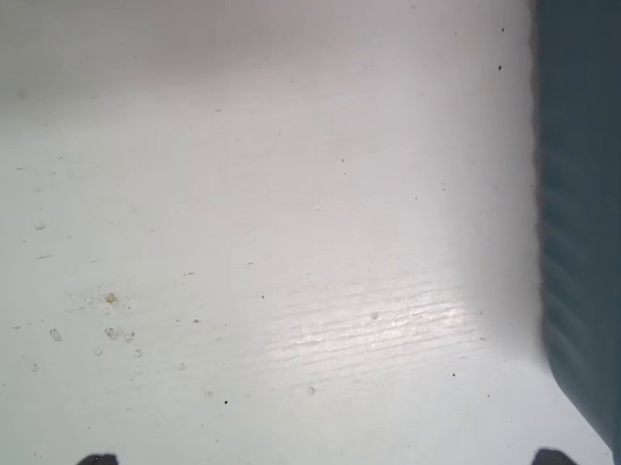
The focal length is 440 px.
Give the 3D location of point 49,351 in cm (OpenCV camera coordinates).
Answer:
(-10.8, 4.7, 19.0)

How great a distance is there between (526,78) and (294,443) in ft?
0.619

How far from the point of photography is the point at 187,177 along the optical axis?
0.175 meters

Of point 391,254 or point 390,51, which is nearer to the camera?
point 390,51

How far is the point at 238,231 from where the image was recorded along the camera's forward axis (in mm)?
183

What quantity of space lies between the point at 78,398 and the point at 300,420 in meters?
0.099

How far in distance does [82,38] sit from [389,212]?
13.1 cm

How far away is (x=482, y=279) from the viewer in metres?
0.202

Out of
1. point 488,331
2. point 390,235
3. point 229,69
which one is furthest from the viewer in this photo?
point 488,331

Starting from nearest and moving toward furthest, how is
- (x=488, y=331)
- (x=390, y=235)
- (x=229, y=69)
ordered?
(x=229, y=69) → (x=390, y=235) → (x=488, y=331)

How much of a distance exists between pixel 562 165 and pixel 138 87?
0.161m

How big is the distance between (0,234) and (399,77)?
6.48 inches

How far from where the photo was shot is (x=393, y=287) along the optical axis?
0.198 meters

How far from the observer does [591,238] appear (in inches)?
5.97

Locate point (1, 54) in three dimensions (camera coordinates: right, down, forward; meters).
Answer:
(-0.107, -0.058, 0.157)

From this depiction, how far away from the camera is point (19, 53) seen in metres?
0.157

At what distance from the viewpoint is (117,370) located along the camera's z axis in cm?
19.5

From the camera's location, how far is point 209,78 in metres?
0.165

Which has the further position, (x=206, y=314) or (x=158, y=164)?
(x=206, y=314)

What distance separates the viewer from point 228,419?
0.209 meters

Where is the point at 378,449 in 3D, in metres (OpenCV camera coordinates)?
(0.035, 0.104, 0.224)

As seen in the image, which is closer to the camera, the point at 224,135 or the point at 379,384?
the point at 224,135

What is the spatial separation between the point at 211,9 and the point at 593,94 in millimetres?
132
